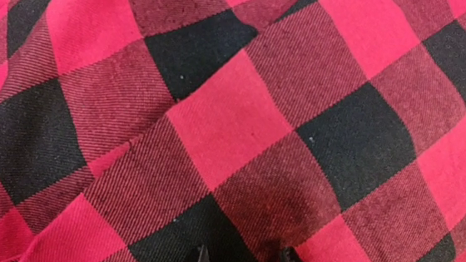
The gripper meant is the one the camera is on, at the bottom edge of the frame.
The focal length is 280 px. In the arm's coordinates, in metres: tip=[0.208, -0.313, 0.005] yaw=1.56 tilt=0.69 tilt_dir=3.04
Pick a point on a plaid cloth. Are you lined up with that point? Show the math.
Plaid cloth: pixel (247, 88)
Going straight down, the gripper lands at: (243, 260)
Offset right in the picture ~ 0.001 m
Offset up in the picture ~ 0.062 m
Picture right, in the arm's axes = (cos(yaw), sin(yaw)) = (cos(1.56), sin(1.56)) = (0.011, 1.000)
Picture up, in the arm's axes = (-sin(yaw), cos(yaw)) = (-1.000, 0.011)
Move = offset right * picture right + offset up * picture up = 0.001 * (0.011, 1.000) + 0.062 * (-1.000, 0.011) = (-0.062, 0.002) m
Target = tip + move = (0.208, -0.313) + (-0.062, 0.002) = (0.146, -0.311) m
Length of the move = sqrt((-0.062)**2 + 0.002**2) = 0.062 m
Lined up (within 0.02 m)? 0.062 >= 0.02, so no
